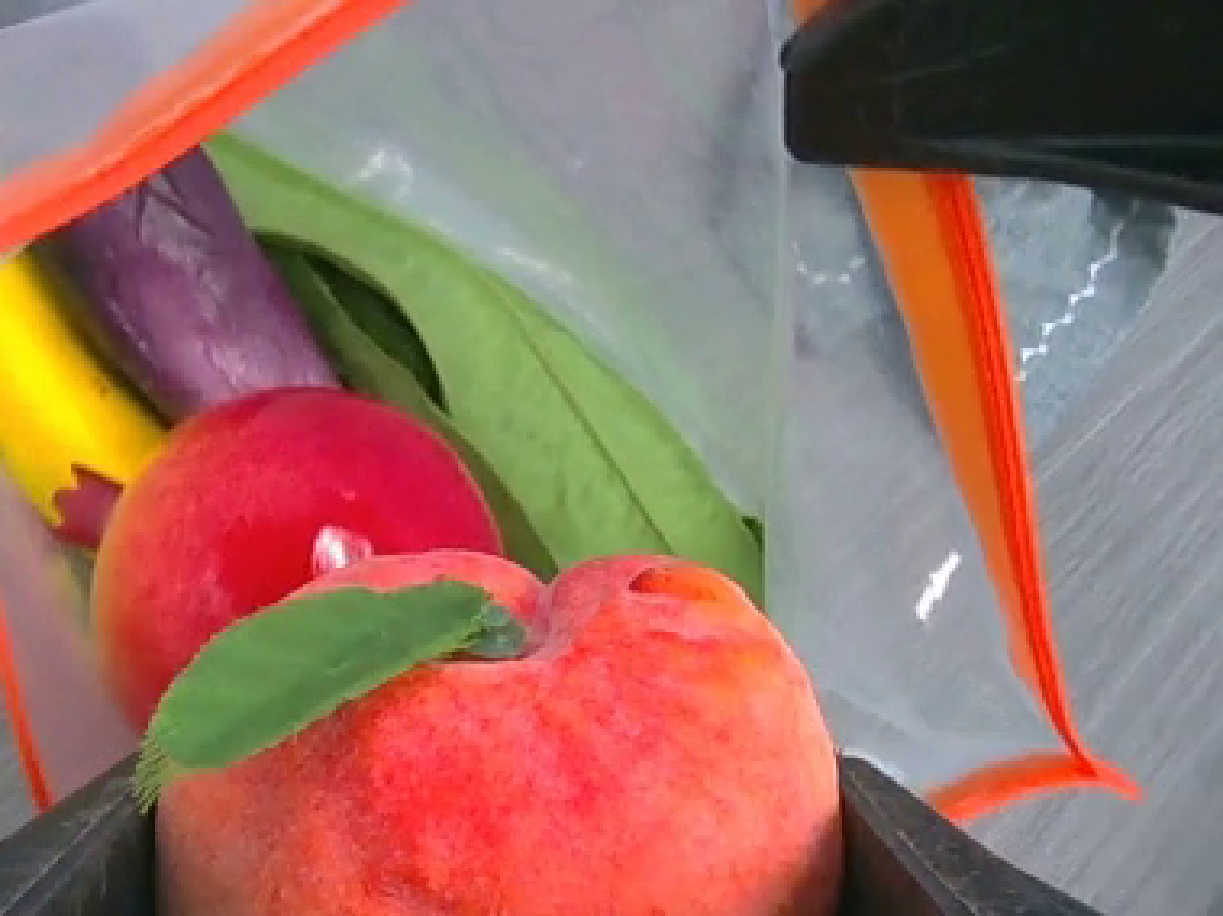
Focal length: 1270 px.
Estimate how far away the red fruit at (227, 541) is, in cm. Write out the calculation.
Actual size ≈ 6.7 cm
Endpoints: (96, 605), (439, 439)
Apparent size = √((439 − 96)² + (605 − 439)²) = 381 px
Distance = focal length × actual size / apparent size = 1270 × 6.7 / 381 = 22.3 cm
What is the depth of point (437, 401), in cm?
28.9
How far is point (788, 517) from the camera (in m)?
0.397
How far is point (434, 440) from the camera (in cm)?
23.3
